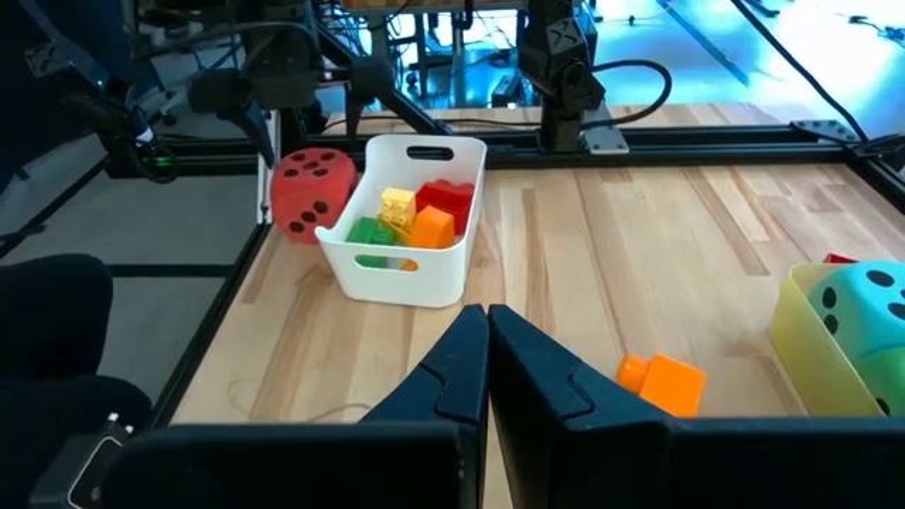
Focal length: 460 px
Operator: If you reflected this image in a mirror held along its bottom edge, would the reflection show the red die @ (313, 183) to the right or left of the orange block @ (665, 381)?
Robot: left
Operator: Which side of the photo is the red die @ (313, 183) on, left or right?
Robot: left
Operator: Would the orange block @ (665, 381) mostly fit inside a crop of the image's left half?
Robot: no
